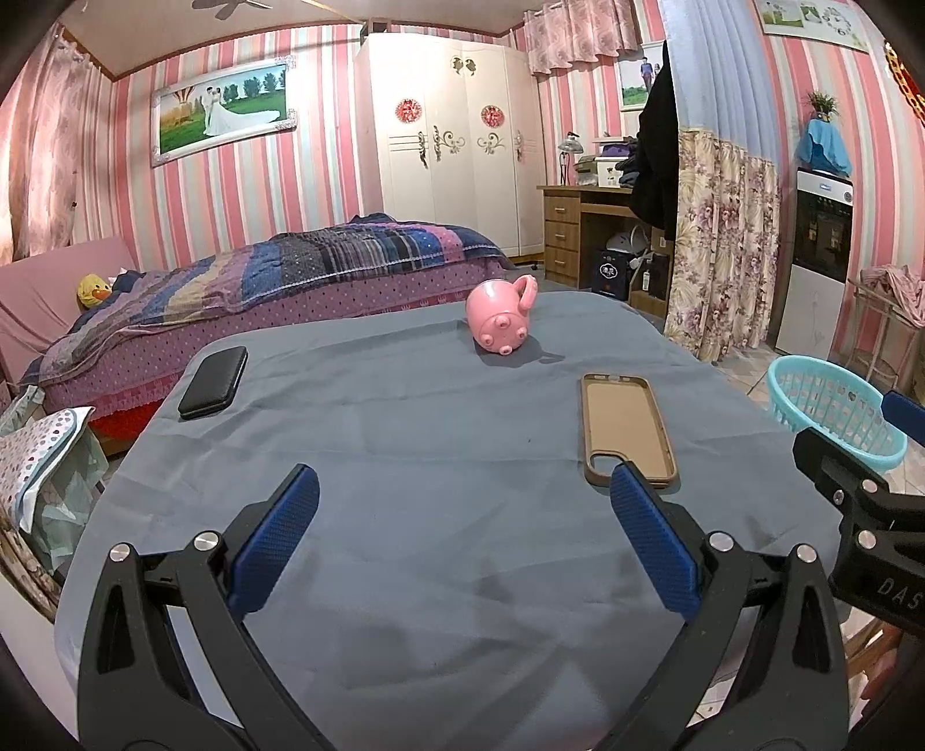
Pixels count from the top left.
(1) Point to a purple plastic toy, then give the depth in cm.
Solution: not in this picture
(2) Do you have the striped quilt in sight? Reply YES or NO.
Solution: YES
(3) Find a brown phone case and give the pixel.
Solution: 628,428
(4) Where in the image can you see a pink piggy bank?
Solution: 500,315
